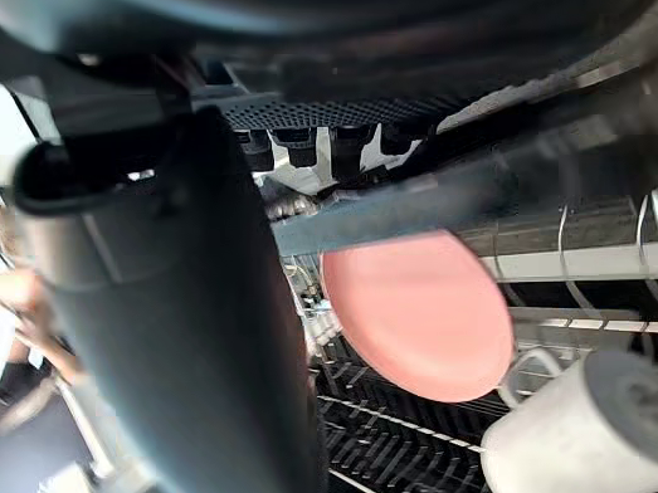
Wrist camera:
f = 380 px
What's the depth of the point at (417, 377) in this frame?
[1] 1.08m
[2] 0.20m
[3] 0.61m
[4] 0.35m
[4] 0.35m
The point at (263, 307) is how far from the camera?
[1] 0.06m
[2] 0.03m
[3] 0.10m
[4] 0.19m
[1] 0.06m
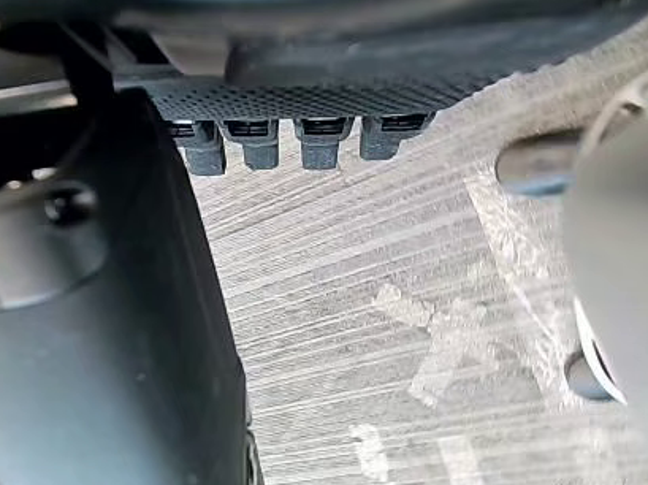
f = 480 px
What's the depth of the point at (38, 105) in this frame? Measure in metres. Round it.
0.05m
The point at (499, 442) is how far from the camera?
[1] 0.62m
[2] 2.04m
[3] 1.37m
[4] 0.92m
[1] 0.62m
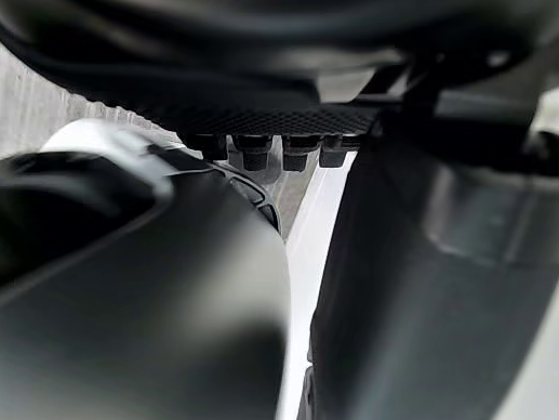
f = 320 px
What's the depth of the point at (372, 171) in this frame?
[1] 0.11m
[2] 0.06m
[2] 0.06m
The point at (273, 1) is how far from the camera?
[1] 0.03m
[2] 0.04m
[2] 0.04m
